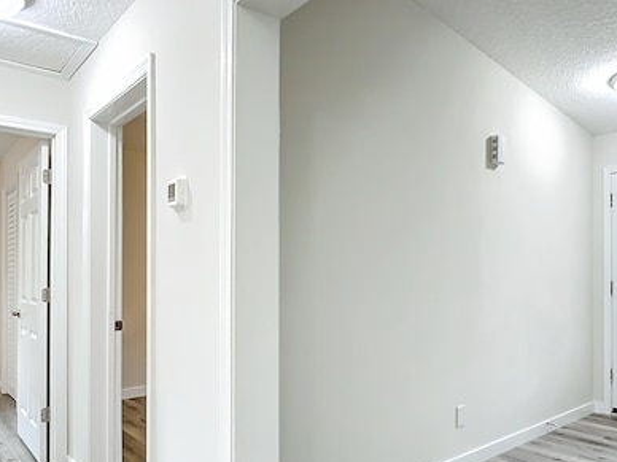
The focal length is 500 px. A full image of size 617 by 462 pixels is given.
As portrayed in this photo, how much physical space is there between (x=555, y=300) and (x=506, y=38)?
1.96 m

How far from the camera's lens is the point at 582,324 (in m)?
4.09

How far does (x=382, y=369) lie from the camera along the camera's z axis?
2.52 metres

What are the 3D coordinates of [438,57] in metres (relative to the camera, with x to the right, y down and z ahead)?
(0.75, -0.98, 2.98)

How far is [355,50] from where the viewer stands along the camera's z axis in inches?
101

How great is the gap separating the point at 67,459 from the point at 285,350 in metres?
1.82

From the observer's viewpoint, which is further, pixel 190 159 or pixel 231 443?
pixel 190 159

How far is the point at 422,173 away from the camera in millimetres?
2828

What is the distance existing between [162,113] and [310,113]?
25.4 inches

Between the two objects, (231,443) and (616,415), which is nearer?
(231,443)

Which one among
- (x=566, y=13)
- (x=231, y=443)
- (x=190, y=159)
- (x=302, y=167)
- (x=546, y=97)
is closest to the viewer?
(x=231, y=443)

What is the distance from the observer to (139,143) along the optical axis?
490cm

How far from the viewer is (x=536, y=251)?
365 centimetres

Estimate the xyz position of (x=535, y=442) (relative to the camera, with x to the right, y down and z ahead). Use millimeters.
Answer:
(1626, 1518, 3413)

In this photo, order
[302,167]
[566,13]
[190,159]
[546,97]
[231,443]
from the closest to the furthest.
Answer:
[231,443], [190,159], [302,167], [566,13], [546,97]

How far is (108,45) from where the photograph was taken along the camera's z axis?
8.89ft

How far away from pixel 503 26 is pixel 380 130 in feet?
3.60

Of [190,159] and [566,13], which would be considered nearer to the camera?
[190,159]

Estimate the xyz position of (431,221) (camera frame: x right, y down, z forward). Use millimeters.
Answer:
(705, -46, 2852)

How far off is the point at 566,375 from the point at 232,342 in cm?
336

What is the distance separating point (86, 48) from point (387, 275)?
2.02 m

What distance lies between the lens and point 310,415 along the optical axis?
7.31 feet

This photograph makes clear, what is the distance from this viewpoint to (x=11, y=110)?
306 cm
